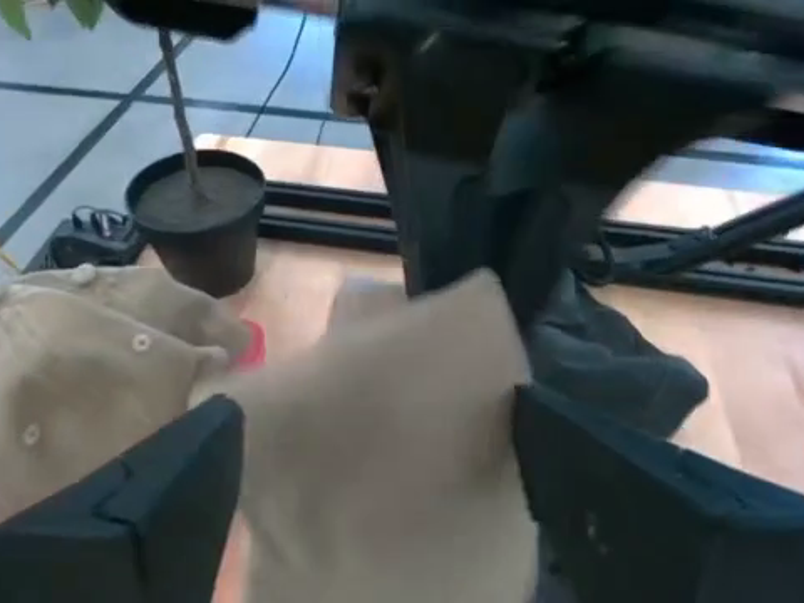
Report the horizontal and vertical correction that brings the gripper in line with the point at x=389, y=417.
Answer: 0.3 cm right, 0.2 cm down.
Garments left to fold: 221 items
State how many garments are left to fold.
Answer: 221 items
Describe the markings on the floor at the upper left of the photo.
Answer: Dark straight lines cross the pale grey-blue floor.
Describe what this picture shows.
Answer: A gripper's dark jaws are around a piece of beige fabric above a light wooden surface, with more cloth, black equipment and a potted plant nearby.
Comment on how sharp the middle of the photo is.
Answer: The middle of the photo is blurred, as if something was moving.
